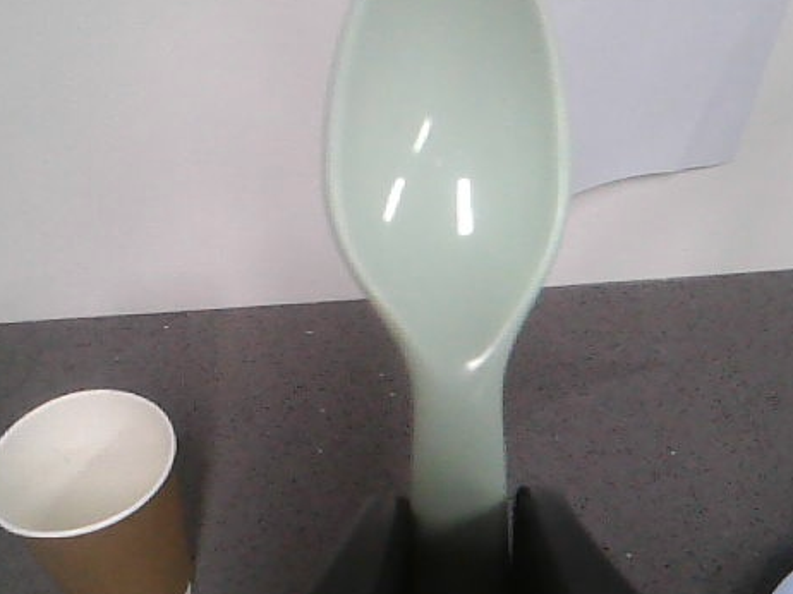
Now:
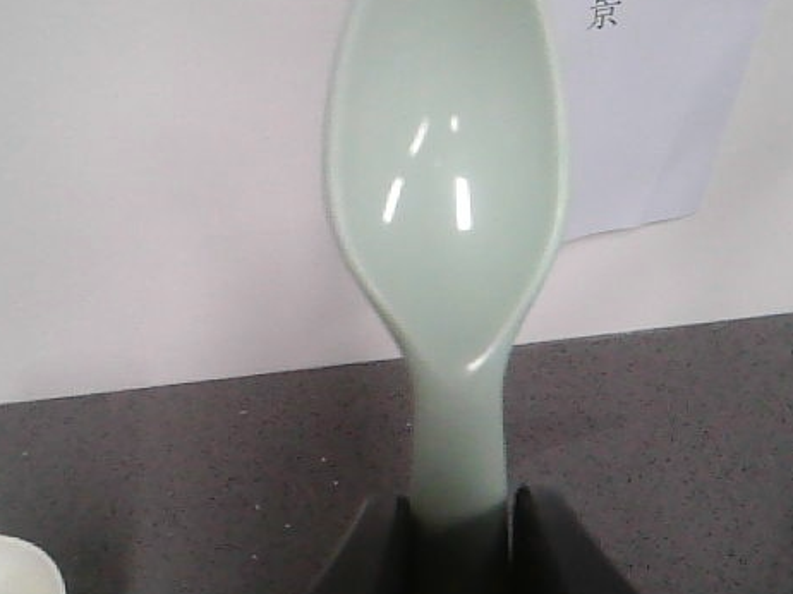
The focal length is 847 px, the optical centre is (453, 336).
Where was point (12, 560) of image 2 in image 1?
[127, 414]
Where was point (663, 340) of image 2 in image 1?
[697, 287]
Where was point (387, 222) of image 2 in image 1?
moved
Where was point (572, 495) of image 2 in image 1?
[607, 414]
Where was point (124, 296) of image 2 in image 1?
[209, 220]
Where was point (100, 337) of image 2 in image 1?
[185, 259]
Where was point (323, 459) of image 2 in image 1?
[381, 374]
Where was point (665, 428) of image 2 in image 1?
[695, 361]
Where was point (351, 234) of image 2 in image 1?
moved
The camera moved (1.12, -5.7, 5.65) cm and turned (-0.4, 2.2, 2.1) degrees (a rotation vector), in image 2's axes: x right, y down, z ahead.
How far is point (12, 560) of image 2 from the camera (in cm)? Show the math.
Match in image 1: (127, 414)
Lens distortion: small
Corrected for the turn = (127, 414) rotated by (0.4, -2.2, -2.1) degrees = (92, 422)
Parallax in y = 422 − 560 = -138 px
Pixels from centre = 422 − 336 = 86 px
Depth = (focal length × move down − pixels from centre × move ahead) / parallax = (847 × (-5.7) − 86 × 5.65) / (-138) = (-4827.9 − 485.9) / (-138) = -5313.8 / (-138) = 38.5 cm
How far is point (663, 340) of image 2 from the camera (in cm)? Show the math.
Match in image 1: (697, 287)
Lens distortion: small
Corrected for the turn = (697, 287) rotated by (0.4, -2.2, -2.1) degrees = (660, 273)
Parallax in y = 273 − 340 = -67 px
Pixels from centre = 273 − 336 = -63 px
Depth = (focal length × move down − pixels from centre × move ahead) / parallax = (847 × (-5.7) − (-63) × 5.65) / (-67) = (-4827.9 − (-355.95)) / (-67) = -4471.95 / (-67) = 66.7 cm
